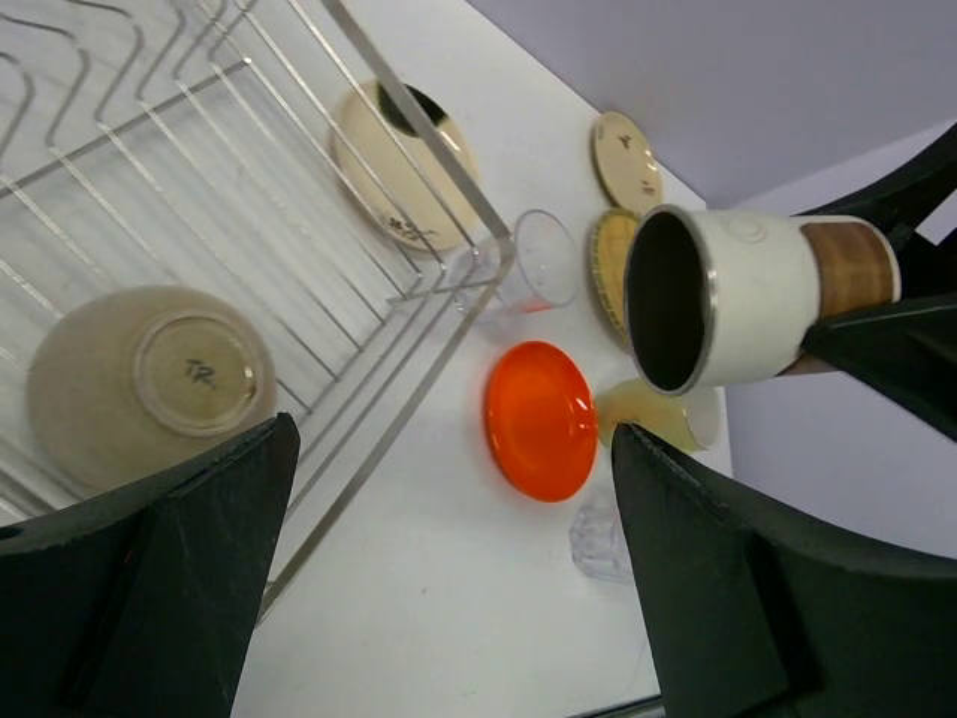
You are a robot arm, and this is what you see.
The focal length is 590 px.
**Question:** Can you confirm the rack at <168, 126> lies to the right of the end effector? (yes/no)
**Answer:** no

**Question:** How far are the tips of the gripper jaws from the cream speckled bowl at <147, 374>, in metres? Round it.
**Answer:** 0.18 m

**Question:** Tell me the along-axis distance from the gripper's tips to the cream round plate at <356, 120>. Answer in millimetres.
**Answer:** 368 mm

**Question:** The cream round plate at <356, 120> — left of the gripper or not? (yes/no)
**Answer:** yes

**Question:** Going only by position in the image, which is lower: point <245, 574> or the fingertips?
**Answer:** point <245, 574>

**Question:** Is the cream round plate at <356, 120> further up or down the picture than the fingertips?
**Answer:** up

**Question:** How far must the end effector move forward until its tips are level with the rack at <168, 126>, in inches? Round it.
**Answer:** 11 in

